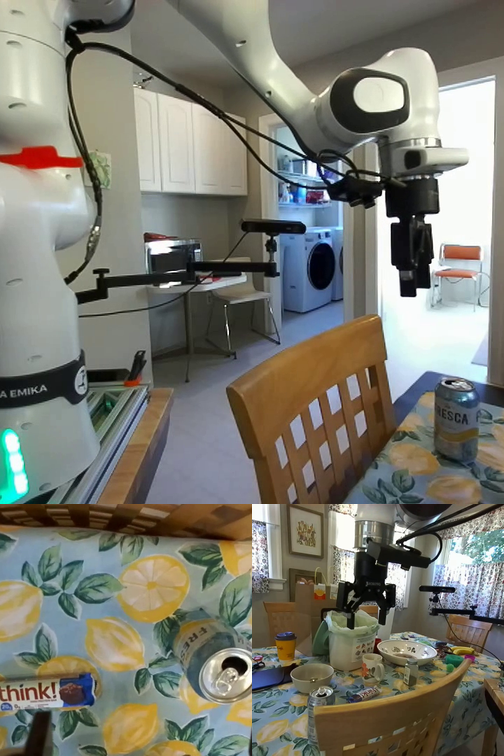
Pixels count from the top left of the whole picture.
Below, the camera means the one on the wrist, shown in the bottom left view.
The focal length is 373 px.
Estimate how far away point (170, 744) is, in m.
0.496
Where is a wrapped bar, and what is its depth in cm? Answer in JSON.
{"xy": [40, 693], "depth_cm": 45.2}
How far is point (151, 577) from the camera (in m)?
0.414
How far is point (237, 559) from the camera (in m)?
0.402
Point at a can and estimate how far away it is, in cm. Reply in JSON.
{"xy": [210, 650], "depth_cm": 32.2}
